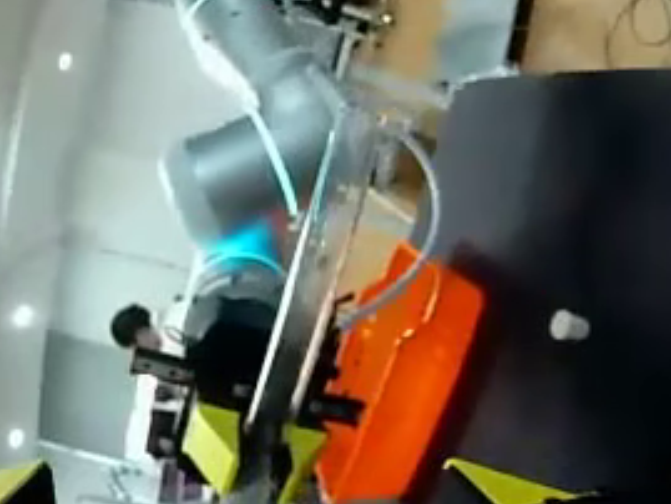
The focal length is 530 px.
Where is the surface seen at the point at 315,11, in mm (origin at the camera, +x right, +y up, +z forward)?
(-111, 2116, 4340)

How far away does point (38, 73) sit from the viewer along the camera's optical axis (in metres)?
3.349

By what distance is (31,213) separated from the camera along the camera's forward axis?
12.958ft

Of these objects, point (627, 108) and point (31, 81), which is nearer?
point (627, 108)

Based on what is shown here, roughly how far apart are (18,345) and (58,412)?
5.185ft

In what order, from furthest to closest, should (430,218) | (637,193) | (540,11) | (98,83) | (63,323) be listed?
(63,323), (98,83), (540,11), (430,218), (637,193)

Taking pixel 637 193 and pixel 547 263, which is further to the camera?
pixel 547 263

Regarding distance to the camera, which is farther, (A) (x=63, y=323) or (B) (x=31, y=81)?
(A) (x=63, y=323)

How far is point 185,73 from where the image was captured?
16.024 ft

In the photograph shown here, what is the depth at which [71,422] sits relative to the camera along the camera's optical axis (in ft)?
17.986

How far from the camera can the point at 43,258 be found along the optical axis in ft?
15.006

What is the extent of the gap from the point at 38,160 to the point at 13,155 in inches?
24.10

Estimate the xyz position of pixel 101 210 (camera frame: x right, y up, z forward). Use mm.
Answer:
(-2357, 437, 5000)

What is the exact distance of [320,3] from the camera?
4243mm

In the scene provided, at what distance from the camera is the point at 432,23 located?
2992 mm

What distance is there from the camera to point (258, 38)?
466mm

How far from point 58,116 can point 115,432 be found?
3691 millimetres

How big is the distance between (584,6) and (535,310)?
162.2 centimetres

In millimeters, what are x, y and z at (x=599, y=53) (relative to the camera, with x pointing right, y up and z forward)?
(882, 638, 1492)

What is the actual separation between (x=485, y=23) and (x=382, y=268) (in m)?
1.482

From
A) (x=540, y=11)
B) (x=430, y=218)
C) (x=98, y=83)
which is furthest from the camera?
(x=98, y=83)

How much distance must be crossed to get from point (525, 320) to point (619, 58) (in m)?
1.342

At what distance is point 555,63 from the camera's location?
174.9 centimetres
